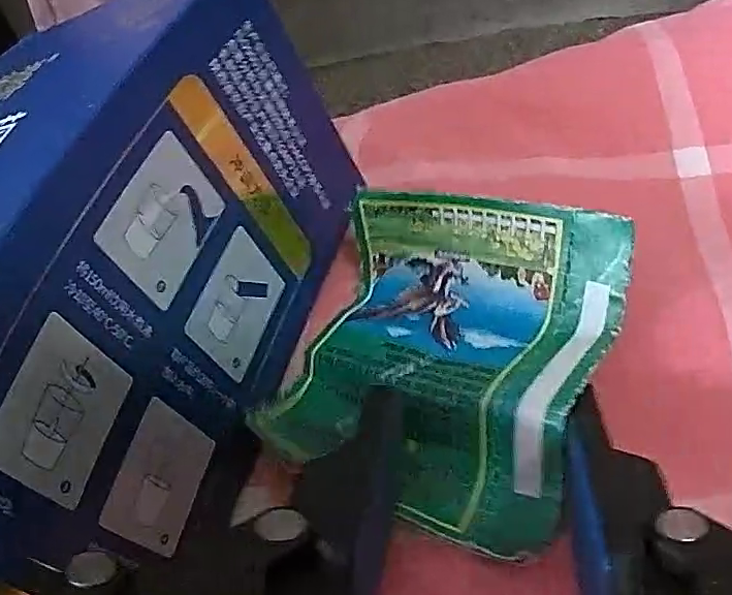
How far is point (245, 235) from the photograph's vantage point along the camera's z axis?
0.120 meters

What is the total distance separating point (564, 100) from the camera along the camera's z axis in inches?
6.49

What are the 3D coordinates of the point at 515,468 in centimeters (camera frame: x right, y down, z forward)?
(2.4, 2.9, 10.1)

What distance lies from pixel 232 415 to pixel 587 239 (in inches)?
2.98

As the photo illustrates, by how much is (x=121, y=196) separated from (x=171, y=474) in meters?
0.047

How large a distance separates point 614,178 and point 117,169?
110mm

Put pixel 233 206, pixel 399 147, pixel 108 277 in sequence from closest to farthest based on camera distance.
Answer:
pixel 108 277
pixel 233 206
pixel 399 147

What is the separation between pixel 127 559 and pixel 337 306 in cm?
7.0

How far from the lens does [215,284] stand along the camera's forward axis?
11.4cm

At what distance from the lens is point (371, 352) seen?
12.0 cm

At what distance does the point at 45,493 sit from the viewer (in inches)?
3.20

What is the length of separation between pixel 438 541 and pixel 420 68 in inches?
40.80

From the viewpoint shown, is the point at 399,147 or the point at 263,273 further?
the point at 399,147

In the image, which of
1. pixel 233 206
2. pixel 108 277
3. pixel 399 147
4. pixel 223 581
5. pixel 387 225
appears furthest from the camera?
pixel 399 147

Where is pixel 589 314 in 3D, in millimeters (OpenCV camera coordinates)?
(41, 3, 111)

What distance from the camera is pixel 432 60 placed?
1.046 meters

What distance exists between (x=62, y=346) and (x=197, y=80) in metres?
0.052

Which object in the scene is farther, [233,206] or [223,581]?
[233,206]

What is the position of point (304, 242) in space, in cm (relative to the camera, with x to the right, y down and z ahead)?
(-1.3, -1.2, 13.6)

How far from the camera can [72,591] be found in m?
0.068

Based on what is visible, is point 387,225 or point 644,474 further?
point 387,225

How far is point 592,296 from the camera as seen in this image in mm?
113

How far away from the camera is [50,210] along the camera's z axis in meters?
0.083
